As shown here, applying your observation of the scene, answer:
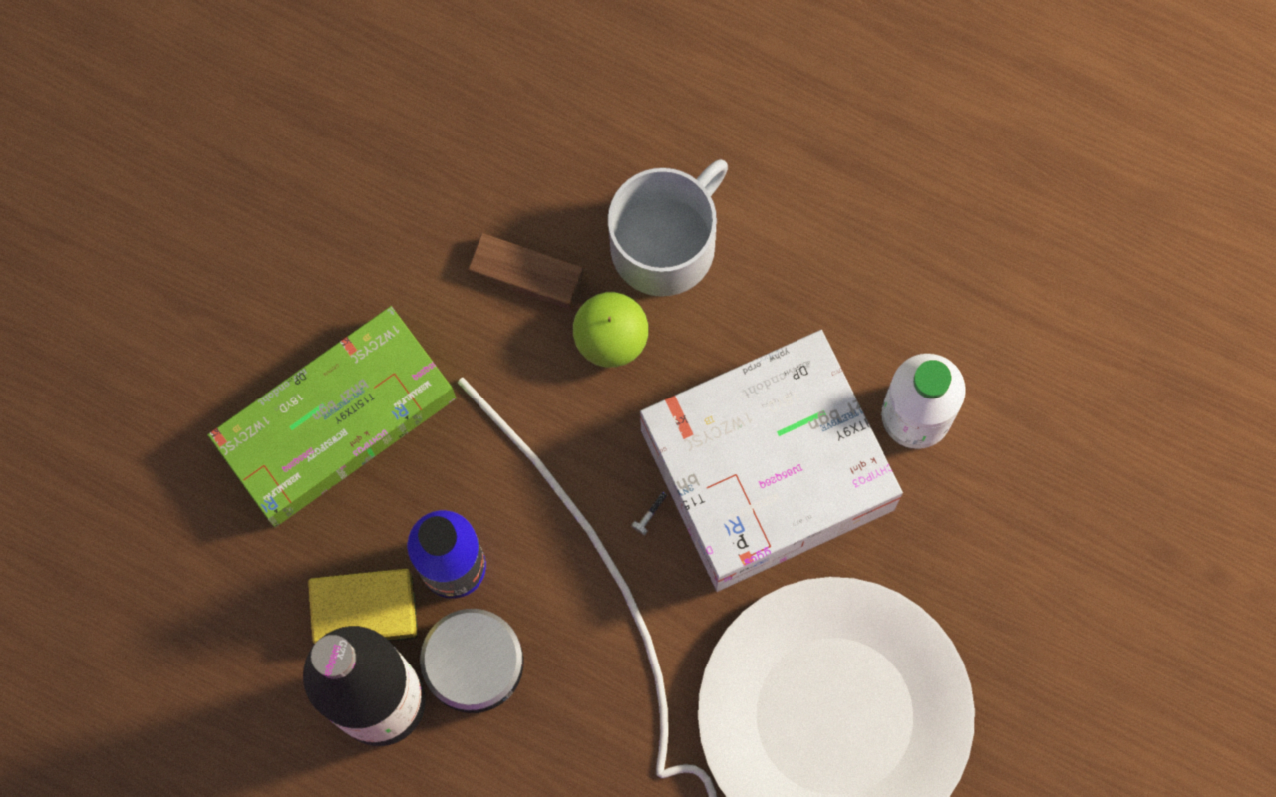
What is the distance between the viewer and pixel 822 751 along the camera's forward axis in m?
2.024

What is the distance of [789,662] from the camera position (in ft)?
6.698

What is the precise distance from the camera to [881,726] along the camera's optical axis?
2.028m

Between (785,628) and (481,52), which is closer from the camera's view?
(785,628)

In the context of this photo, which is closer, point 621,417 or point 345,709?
point 345,709

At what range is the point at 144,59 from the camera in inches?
85.77

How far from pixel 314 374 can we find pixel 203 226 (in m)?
0.185

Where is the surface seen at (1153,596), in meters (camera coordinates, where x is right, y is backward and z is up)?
(0.437, -2.055, -0.168)

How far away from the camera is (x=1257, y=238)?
212.7cm

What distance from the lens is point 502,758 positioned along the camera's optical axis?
6.660 ft

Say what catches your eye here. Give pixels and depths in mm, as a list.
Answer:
- bottle [922, 400]: 1979 mm
- box [770, 459]: 2006 mm

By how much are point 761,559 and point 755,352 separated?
20.6cm

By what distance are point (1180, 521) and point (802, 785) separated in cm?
39.5

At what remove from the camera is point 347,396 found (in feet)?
6.765

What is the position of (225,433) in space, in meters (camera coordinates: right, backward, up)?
(-0.350, -2.056, -0.030)

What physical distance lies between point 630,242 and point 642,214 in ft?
0.091

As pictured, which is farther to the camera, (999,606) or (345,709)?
(999,606)

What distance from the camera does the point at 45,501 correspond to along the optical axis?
2086 millimetres
